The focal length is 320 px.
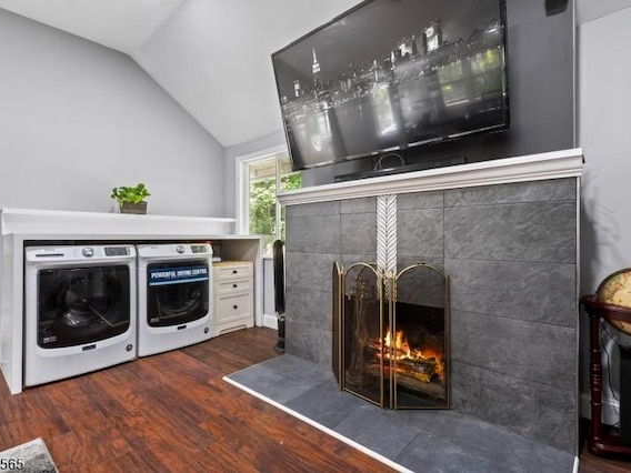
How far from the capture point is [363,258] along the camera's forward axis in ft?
7.12

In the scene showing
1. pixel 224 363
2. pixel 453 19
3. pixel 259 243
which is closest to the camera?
pixel 453 19

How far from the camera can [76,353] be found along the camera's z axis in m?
2.29

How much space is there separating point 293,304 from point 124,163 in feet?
8.20

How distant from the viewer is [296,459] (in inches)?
56.6

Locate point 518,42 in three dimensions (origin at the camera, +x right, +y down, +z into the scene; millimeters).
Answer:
(1197, -1144, 1842)

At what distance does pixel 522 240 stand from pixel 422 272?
1.78 ft

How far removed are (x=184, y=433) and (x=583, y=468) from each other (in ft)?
6.15

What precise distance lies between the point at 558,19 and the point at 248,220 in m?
3.45

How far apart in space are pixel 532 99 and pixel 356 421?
2.08 metres

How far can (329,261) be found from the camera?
240 cm

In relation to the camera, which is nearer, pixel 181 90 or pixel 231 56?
pixel 231 56

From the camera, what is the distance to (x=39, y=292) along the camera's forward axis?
7.14ft

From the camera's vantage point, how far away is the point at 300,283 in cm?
263

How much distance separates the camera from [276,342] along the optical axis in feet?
10.00

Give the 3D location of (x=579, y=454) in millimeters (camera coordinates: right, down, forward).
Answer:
(1229, 1017, 1450)

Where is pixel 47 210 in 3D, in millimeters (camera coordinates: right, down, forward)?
(-2485, -242, 2956)

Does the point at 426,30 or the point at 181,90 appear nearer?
the point at 426,30

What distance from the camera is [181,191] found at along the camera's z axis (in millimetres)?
3925

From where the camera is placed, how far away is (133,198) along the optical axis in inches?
129

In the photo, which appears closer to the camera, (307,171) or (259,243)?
(307,171)

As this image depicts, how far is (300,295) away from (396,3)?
213 cm

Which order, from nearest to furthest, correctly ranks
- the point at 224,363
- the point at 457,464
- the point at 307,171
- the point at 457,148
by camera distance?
the point at 457,464, the point at 457,148, the point at 224,363, the point at 307,171
